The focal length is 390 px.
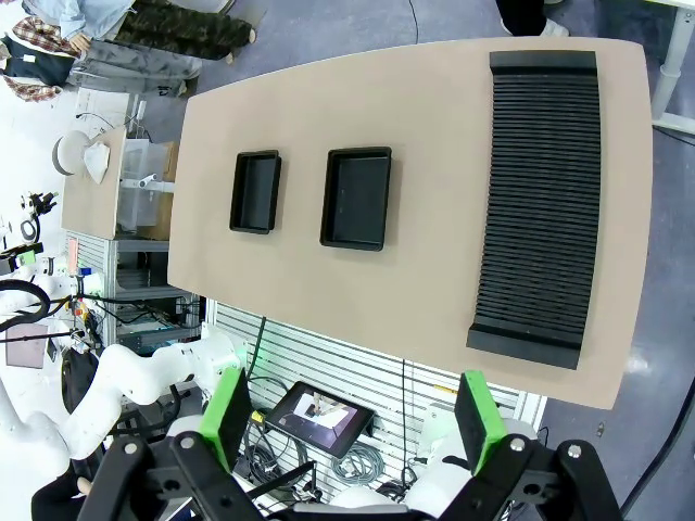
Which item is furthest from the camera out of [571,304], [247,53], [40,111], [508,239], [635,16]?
[40,111]

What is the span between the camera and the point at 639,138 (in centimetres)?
45.0

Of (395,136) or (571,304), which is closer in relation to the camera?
(571,304)

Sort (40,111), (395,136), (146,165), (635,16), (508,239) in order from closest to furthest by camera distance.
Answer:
1. (508,239)
2. (395,136)
3. (635,16)
4. (146,165)
5. (40,111)

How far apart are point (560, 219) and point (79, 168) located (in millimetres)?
2361

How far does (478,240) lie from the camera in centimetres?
61.5

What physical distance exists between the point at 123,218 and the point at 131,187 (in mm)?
302

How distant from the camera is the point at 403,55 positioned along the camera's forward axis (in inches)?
26.57

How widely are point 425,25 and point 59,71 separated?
2.154 metres

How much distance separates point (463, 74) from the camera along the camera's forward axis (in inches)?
24.10

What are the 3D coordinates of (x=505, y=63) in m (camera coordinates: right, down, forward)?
(0.254, -0.331, 0.526)

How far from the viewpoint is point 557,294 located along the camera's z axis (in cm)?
52.4

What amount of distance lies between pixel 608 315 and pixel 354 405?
0.624 m

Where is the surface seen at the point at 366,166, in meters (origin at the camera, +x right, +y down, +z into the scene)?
(0.038, -0.199, 0.730)

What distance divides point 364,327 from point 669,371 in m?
1.242

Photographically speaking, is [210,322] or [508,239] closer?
[508,239]

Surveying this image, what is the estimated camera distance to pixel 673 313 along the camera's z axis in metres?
1.052

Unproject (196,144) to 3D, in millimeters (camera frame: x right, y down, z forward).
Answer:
(-445, -368, 1048)

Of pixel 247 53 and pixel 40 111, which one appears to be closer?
pixel 247 53

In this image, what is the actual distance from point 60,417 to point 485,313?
11.286 ft

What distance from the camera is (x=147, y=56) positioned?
2.081 m

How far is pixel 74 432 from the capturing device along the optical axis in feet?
2.487

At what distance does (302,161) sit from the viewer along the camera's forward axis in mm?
819
